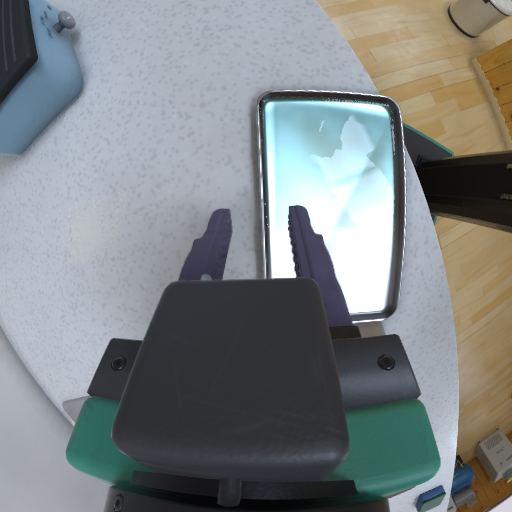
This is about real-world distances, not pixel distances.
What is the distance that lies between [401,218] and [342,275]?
76 millimetres

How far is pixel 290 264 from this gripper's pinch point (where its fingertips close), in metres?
0.08

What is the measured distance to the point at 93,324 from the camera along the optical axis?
271 mm

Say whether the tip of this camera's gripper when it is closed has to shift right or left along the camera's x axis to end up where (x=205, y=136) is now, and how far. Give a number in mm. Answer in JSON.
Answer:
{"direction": "left", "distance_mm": 47}

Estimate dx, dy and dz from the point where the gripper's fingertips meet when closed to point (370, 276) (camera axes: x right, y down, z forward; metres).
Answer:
(0.106, 0.043, 0.068)

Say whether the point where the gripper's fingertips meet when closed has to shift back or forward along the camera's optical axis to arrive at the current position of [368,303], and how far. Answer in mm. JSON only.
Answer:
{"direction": "forward", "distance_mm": 74}

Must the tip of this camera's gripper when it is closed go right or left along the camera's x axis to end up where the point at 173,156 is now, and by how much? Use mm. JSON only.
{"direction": "left", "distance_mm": 78}

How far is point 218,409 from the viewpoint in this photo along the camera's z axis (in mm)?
29

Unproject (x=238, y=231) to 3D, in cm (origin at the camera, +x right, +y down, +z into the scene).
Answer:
(-1.6, -2.2, 23.7)

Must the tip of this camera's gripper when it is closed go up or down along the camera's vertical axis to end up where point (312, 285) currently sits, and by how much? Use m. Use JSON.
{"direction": "down", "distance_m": 0.029}

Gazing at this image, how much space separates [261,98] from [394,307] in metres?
0.23

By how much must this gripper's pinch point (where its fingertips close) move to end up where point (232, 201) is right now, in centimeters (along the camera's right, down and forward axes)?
(-2.3, -2.4, 6.4)

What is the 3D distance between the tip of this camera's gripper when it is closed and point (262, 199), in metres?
0.05

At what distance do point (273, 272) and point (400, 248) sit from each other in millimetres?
120

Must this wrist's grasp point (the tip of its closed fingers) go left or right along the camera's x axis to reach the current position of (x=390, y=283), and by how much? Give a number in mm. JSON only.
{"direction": "right", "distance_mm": 128}

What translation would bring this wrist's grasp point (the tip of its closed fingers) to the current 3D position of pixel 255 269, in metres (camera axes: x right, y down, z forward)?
(-0.003, 0.036, 0.078)

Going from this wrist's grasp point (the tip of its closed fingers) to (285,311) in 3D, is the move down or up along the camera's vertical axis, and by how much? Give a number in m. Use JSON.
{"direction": "down", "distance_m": 0.033}

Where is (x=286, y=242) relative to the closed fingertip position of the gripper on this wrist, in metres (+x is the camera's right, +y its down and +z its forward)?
(0.024, 0.012, 0.065)

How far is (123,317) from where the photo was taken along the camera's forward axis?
0.870 feet

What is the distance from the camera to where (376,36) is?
0.89 meters
